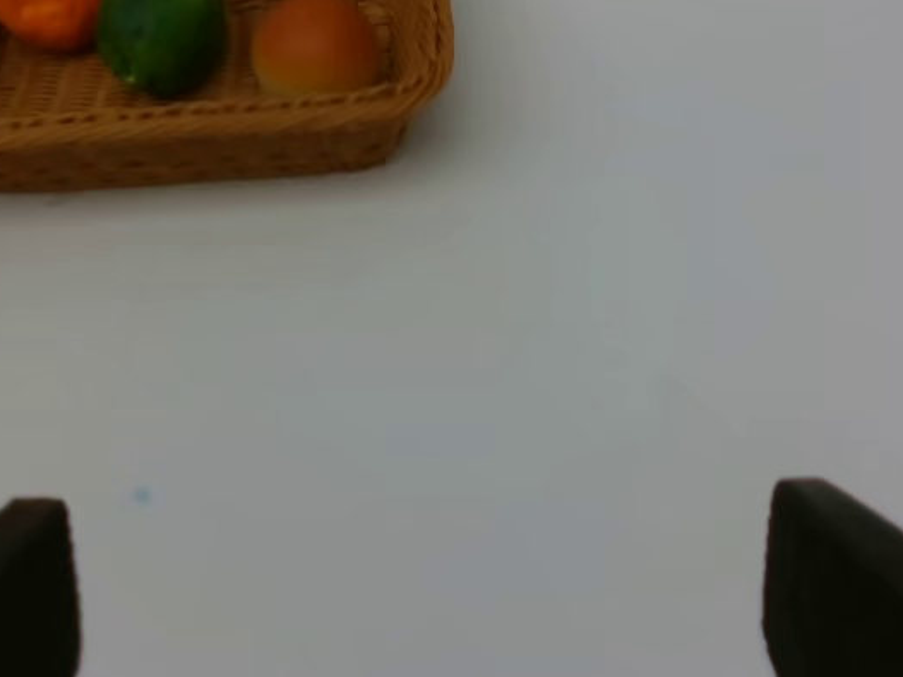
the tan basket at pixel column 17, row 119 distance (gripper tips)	41.9 cm
